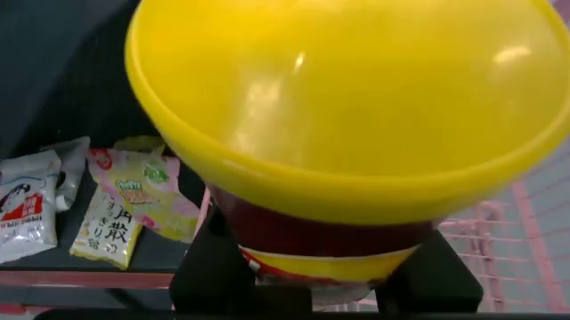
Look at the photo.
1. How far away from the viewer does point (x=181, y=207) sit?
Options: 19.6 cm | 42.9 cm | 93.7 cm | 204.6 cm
42.9 cm
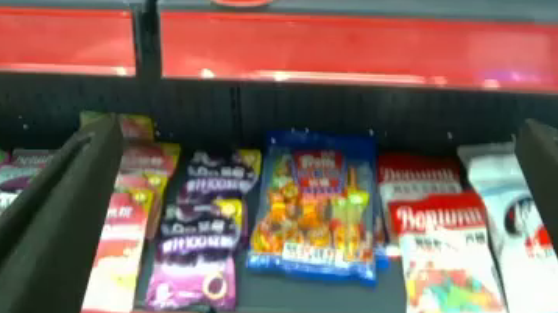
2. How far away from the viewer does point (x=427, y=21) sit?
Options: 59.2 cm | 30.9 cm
30.9 cm
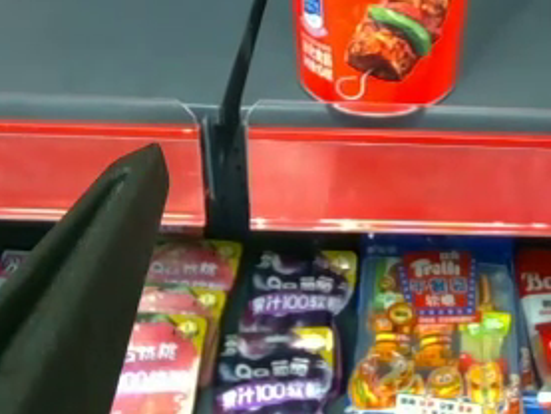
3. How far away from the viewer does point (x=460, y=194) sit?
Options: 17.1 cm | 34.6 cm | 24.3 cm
24.3 cm
